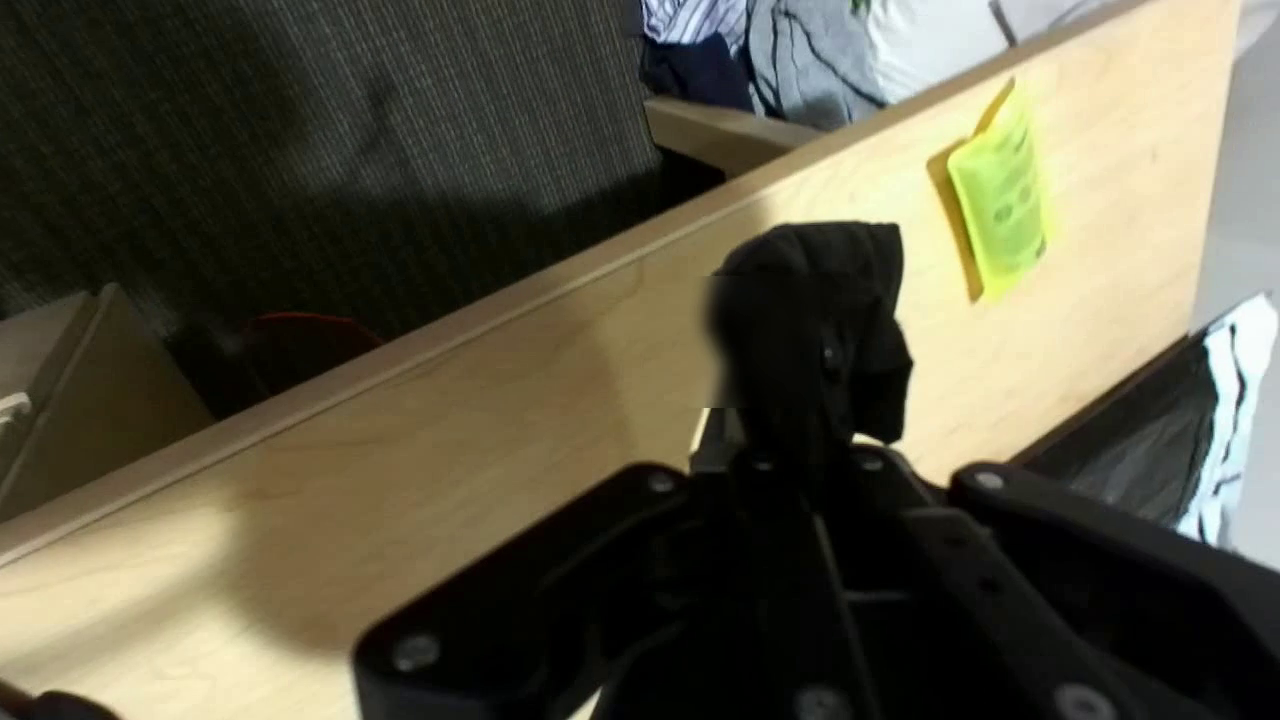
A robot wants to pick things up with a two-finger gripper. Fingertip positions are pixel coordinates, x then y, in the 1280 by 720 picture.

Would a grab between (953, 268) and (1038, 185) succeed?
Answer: Yes

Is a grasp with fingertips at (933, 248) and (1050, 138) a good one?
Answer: Yes

